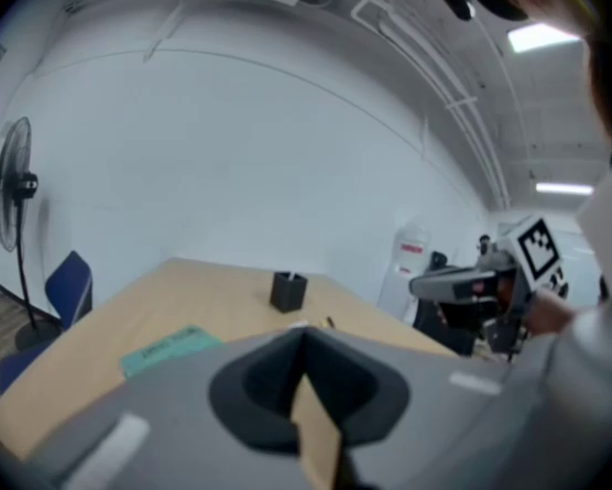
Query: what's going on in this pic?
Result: A wide-angle gripper view of a light wood table with a few small items on it, in a white-walled room where someone holds another gripper on the right.
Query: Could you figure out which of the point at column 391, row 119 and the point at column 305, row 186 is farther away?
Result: the point at column 391, row 119
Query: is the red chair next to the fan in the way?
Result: The chair there is blue, not red.
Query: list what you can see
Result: A table, a black square cup, a flat green item, a standing fan, a blue chair, a hand-held gripper with a square marker, and ceiling lights.
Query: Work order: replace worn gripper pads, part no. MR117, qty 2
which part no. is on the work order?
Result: MR117
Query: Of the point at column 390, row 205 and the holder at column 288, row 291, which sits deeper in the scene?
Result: the point at column 390, row 205
